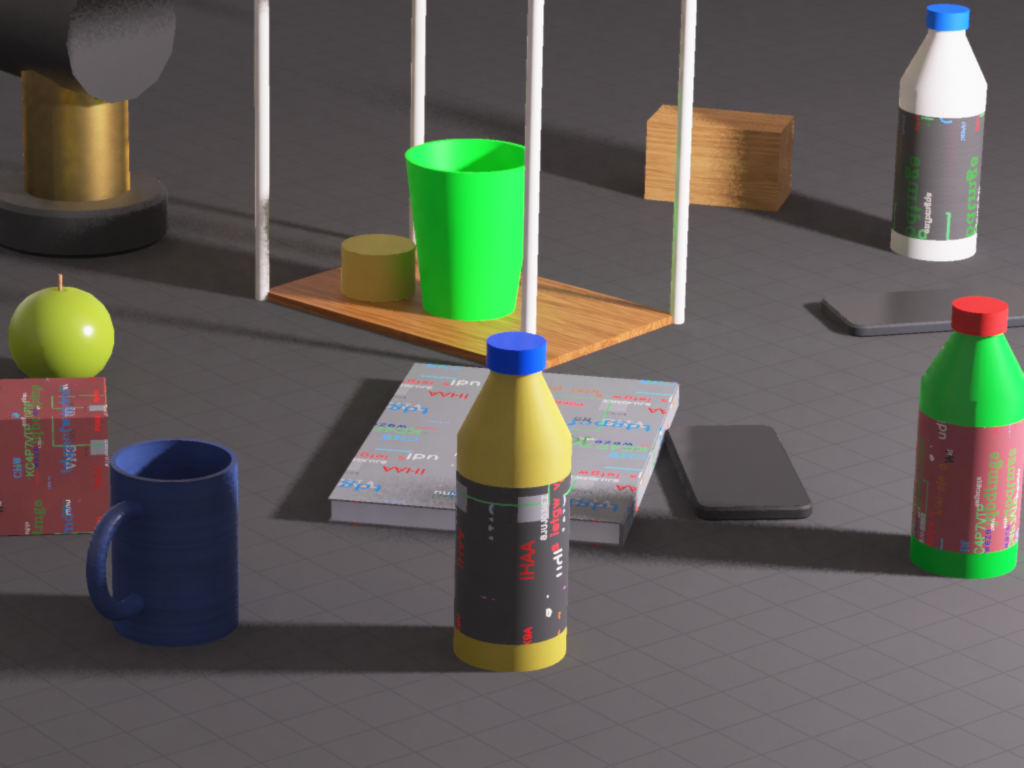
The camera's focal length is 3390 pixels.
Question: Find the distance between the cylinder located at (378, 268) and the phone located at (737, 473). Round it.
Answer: 0.4 metres

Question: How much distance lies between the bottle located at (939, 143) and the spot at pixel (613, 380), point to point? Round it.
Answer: 0.4 metres

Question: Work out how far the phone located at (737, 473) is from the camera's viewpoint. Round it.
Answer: 2.0 metres

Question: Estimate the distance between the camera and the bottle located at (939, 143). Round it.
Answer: 2.4 metres

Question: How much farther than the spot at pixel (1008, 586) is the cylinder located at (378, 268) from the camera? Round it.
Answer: 0.4 metres

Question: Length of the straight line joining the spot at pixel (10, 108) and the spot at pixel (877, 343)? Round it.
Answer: 0.9 metres

